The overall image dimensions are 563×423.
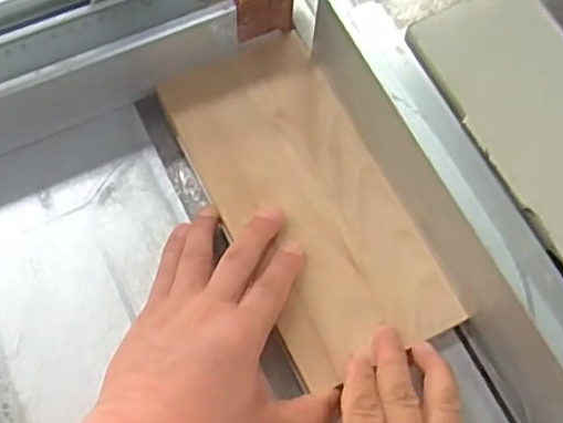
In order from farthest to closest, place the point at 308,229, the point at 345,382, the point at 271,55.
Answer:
the point at 271,55
the point at 308,229
the point at 345,382

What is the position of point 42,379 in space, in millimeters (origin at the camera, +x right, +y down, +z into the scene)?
(-146, 102, 427)

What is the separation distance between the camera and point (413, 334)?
1.421 ft

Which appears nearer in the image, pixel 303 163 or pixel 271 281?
pixel 271 281

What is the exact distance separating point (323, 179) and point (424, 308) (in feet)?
0.36

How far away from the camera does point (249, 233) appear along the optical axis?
17.18 inches

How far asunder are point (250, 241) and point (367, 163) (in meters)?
0.10

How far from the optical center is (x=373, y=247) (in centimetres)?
45.3

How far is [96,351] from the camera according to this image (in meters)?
0.43

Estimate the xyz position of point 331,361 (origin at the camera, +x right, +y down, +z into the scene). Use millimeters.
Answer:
(30, 91, 422)

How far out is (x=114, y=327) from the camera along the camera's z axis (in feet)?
1.44

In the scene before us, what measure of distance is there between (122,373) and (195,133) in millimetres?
170

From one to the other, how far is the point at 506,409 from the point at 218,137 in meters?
0.26

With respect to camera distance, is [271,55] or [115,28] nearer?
[115,28]

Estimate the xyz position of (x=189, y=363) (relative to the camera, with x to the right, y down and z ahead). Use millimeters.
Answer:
(-50, 84, 382)

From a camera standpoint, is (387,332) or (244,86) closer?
(387,332)

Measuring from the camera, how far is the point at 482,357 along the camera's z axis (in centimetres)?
44.3

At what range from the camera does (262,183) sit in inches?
18.46

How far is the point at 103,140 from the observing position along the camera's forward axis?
49.6 centimetres

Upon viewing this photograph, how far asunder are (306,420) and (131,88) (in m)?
0.26

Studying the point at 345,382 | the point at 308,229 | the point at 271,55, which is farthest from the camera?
the point at 271,55

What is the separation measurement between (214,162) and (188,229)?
0.05m

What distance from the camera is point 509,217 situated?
0.42 m
